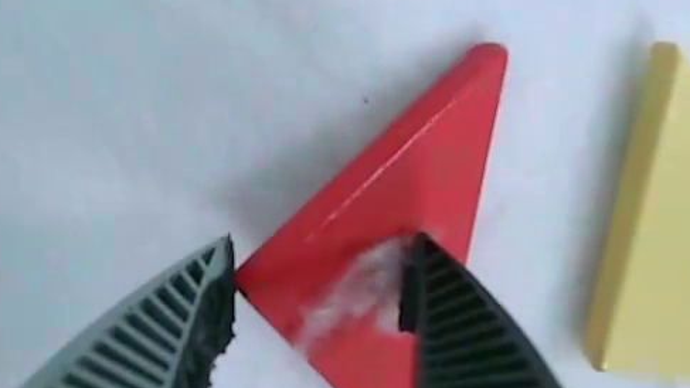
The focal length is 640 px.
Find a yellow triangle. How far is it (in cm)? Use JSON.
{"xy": [672, 231], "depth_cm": 11.5}
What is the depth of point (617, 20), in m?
0.11
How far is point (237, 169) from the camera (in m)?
0.12
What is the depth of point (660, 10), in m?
0.11
